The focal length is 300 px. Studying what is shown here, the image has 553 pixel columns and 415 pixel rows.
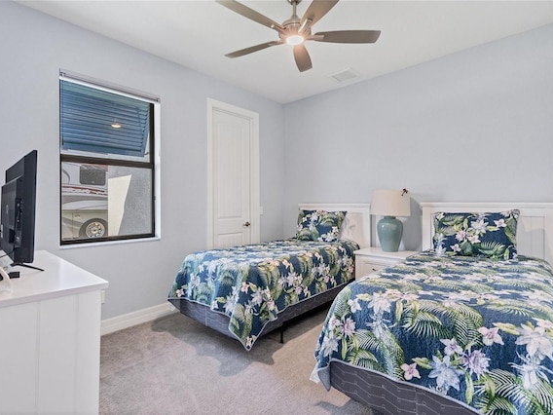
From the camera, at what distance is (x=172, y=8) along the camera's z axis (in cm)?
238

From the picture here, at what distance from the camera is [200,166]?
3.50 meters

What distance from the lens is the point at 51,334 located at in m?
1.12

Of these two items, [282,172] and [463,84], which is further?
[282,172]

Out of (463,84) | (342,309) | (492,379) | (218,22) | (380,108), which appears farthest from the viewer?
(380,108)

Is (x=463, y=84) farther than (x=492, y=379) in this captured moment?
Yes

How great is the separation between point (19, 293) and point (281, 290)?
1.71 m

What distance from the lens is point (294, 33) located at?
2.16 meters

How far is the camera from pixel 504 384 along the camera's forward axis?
1.14m

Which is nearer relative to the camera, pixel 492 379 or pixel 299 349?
pixel 492 379

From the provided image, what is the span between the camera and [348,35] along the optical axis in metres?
2.14

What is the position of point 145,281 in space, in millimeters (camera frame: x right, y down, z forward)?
(-1320, 743, 3035)

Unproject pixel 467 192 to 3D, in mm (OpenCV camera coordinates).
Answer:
(1950, -153, 2994)

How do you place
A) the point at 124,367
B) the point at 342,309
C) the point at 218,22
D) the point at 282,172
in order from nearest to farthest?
the point at 342,309, the point at 124,367, the point at 218,22, the point at 282,172

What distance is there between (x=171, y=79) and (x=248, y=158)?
4.45ft

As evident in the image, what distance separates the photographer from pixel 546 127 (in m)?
2.60

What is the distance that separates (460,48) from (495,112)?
751 mm

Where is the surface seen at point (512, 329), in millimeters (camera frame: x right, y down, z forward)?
(949, 491, 1177)

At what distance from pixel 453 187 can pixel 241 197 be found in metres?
2.51

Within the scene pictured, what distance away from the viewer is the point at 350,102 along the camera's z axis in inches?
153

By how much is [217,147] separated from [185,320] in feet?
6.63

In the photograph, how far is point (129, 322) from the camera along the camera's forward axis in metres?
2.87

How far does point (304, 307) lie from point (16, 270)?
2.06 m
